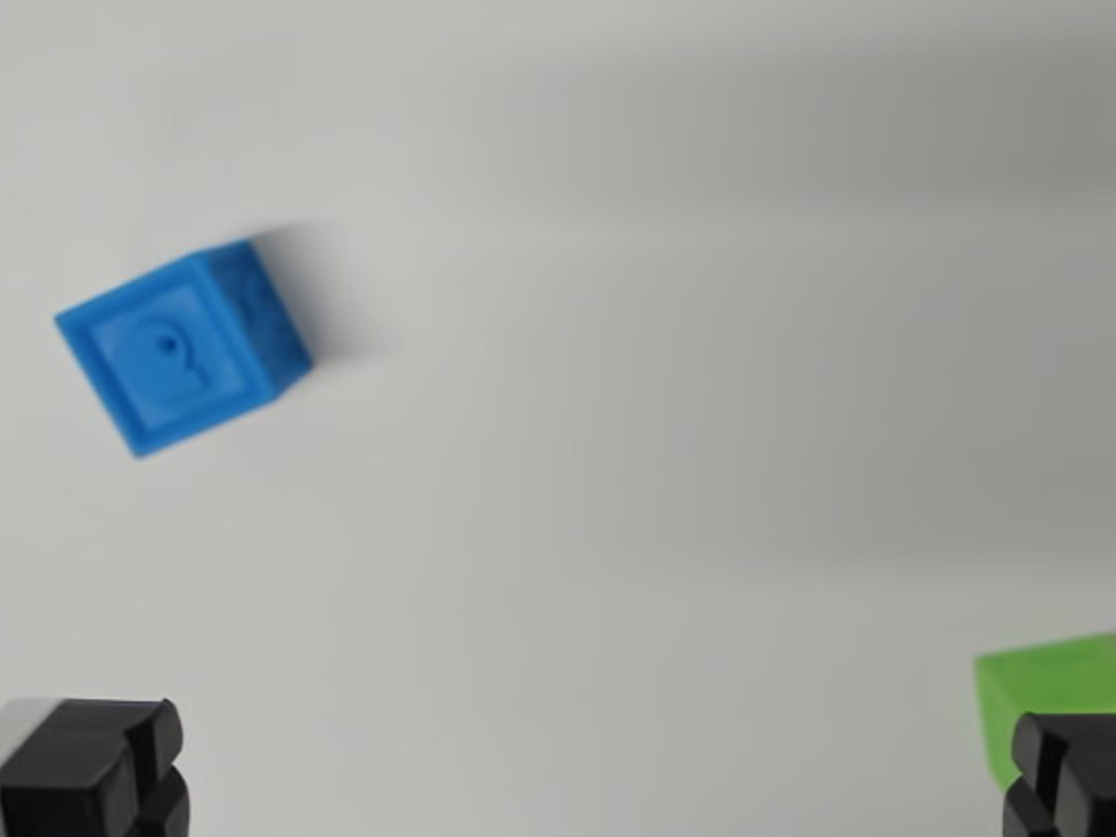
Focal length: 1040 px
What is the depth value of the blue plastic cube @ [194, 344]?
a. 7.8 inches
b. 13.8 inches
b
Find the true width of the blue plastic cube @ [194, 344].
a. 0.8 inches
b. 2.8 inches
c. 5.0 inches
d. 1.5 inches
b
